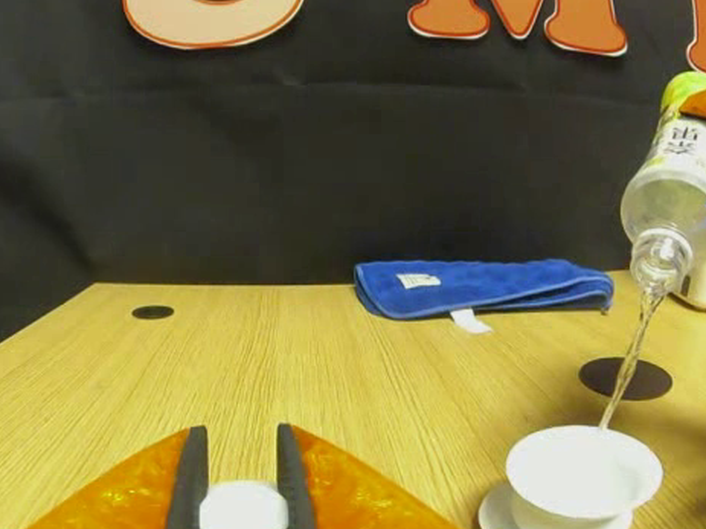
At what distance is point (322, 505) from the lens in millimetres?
103

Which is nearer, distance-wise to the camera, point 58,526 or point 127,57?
point 58,526

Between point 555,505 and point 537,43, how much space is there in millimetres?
676

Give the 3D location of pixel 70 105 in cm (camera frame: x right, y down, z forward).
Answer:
(-40.2, -26.4, 58.7)

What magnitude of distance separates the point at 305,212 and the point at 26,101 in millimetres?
458

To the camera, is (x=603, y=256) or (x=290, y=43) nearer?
(x=290, y=43)

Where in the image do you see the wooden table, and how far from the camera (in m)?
(113, 387), 0.372 m

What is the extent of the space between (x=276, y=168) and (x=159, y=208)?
187 millimetres

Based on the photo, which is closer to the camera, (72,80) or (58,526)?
(58,526)

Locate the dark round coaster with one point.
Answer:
(625,378)

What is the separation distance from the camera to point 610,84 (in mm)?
644

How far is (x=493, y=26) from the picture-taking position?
2.019ft

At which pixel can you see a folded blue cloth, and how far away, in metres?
[482,287], 0.656 metres

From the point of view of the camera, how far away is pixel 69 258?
0.66 metres

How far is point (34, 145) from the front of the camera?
1.880 feet

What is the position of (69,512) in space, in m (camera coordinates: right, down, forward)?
(-0.058, 0.066, 0.083)

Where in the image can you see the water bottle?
(677, 189)

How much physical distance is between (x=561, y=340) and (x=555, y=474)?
0.35 m

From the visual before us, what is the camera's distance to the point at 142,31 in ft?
1.88

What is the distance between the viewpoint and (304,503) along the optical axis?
0.10 m

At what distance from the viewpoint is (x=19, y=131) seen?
1.811 ft

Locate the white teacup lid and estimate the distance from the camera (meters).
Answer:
(244, 512), 0.100 meters
